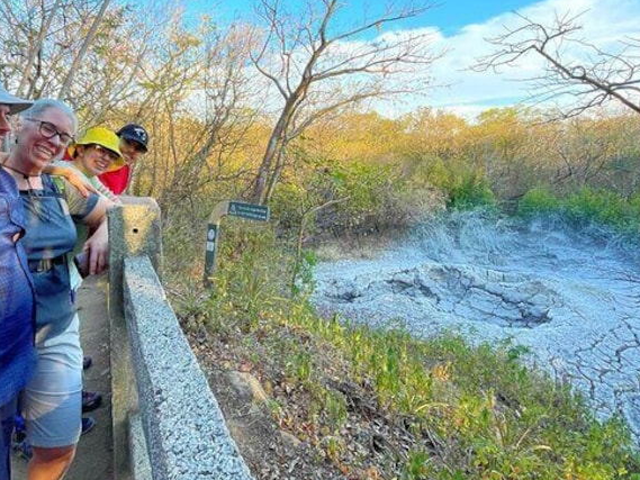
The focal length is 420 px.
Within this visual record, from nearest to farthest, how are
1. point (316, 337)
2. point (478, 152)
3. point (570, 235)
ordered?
point (316, 337)
point (570, 235)
point (478, 152)

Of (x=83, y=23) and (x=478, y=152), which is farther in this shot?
(x=478, y=152)

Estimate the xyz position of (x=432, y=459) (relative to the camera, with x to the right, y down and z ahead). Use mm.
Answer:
(770, 1559, 3250)

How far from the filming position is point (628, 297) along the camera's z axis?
449 inches

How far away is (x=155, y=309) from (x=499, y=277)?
12.6 metres

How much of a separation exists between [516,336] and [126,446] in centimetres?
903

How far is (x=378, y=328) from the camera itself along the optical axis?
8303 mm

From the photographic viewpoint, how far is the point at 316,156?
8.89 meters

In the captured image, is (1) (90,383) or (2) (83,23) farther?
(2) (83,23)

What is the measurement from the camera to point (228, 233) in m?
6.05

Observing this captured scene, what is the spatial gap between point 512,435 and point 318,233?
1016 cm

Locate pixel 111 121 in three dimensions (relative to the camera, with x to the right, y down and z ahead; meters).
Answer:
(-3.90, -2.22, 7.33)

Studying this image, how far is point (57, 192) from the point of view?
158 cm

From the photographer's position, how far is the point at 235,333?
350 centimetres

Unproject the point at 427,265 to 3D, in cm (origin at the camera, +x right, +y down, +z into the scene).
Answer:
(301, 71, 1293)

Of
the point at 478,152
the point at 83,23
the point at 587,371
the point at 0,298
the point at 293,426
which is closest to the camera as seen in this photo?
the point at 0,298

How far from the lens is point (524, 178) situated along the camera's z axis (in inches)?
724

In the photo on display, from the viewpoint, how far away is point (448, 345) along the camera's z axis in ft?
23.8

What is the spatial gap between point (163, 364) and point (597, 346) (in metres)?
10.1

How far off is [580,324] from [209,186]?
27.3 ft

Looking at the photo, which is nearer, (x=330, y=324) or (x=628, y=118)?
(x=330, y=324)

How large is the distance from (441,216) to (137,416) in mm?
15390

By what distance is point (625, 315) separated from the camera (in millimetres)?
10463
